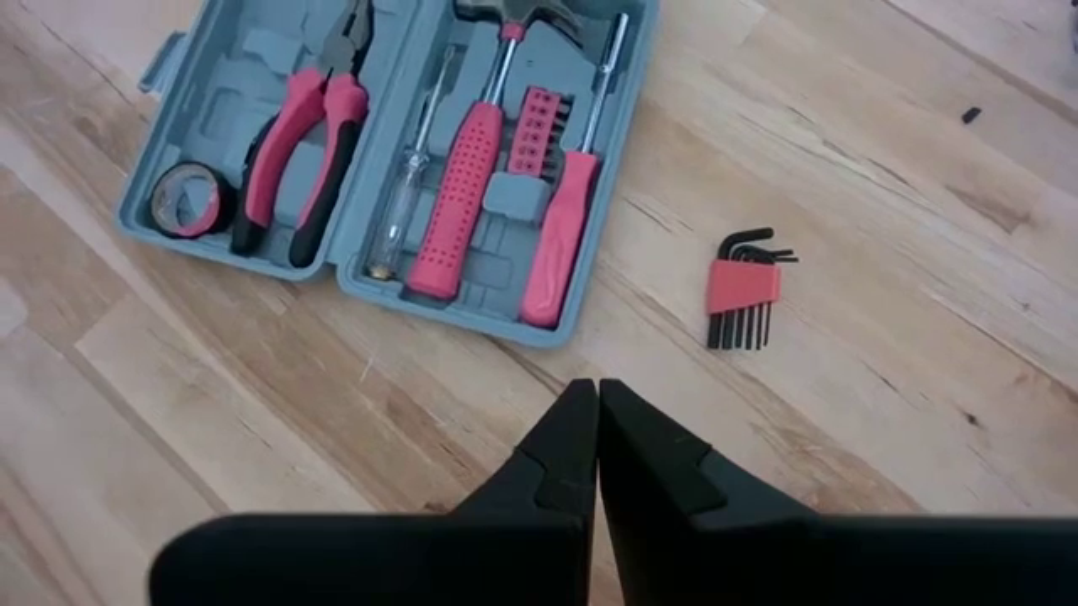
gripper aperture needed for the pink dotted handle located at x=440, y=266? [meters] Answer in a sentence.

Side to side, the width of the pink dotted handle located at x=440, y=266 is about 0.021m.

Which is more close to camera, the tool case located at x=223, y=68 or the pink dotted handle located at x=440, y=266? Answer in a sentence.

Between the tool case located at x=223, y=68 and the pink dotted handle located at x=440, y=266, the one that comes first in depth is the pink dotted handle.

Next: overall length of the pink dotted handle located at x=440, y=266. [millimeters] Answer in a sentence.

Lengthwise, the pink dotted handle located at x=440, y=266 comes in at around 107mm.

